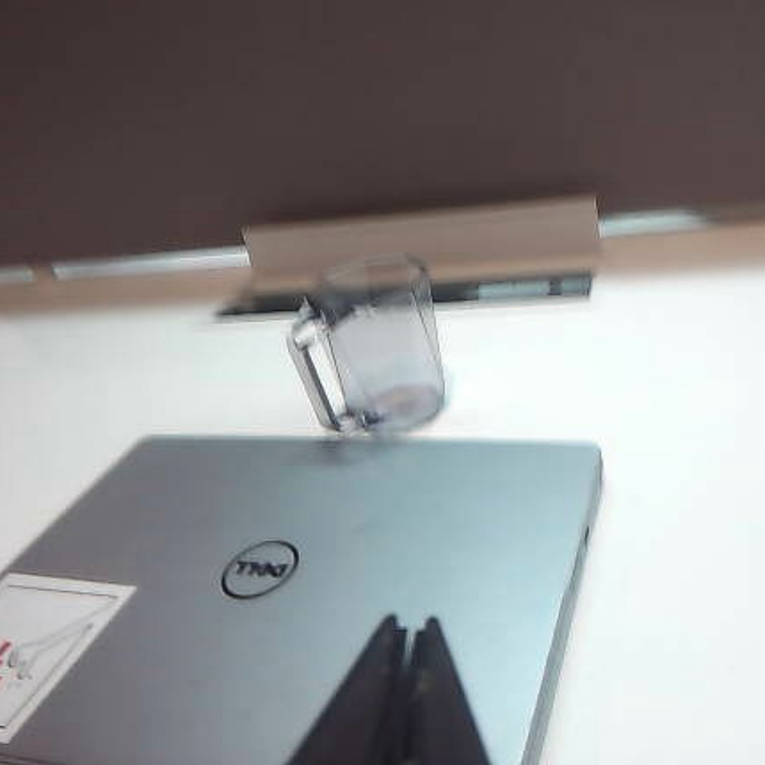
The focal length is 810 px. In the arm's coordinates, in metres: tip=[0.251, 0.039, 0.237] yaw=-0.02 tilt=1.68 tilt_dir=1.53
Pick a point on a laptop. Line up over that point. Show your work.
Laptop: pixel (191, 614)
Spot straight below the gripper: below the picture
Error right in the picture ≈ -0.177 m
Error up in the picture ≈ 0.232 m
Picture right, in the arm's axes = (cos(yaw), sin(yaw)) = (cos(-0.02), sin(-0.02)) = (1.000, -0.020)
Picture up, in the arm's axes = (-sin(yaw), cos(yaw)) = (0.020, 1.000)
Move = error right × picture right + error up × picture up = -0.177 × (1.000, -0.020) + 0.232 × (0.020, 1.000) = (-0.172, 0.236) m
New position = tip + move = (0.251, 0.039) + (-0.172, 0.236) = (0.079, 0.275) m
Distance to move = √((-0.172)² + 0.236²) = 0.292 m
Lined up already (within 0.02 m)? 0.292 ≥ 0.02, so no
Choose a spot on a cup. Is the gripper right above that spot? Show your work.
Cup: pixel (369, 312)
Spot straight below the gripper: below the picture
Error right in the picture ≈ -0.091 m
Error up in the picture ≈ 0.384 m
Picture right, in the arm's axes = (cos(yaw), sin(yaw)) = (cos(-0.02), sin(-0.02)) = (1.000, -0.020)
Picture up, in the arm's axes = (-sin(yaw), cos(yaw)) = (0.020, 1.000)
Move = error right × picture right + error up × picture up = -0.091 × (1.000, -0.020) + 0.384 × (0.020, 1.000) = (-0.083, 0.386) m
New position = tip + move = (0.251, 0.039) + (-0.083, 0.386) = (0.168, 0.425) m
Distance to move = √((-0.083)² + 0.386²) = 0.395 m
Lined up (within 0.02 m)? 0.395 ≥ 0.02, so no
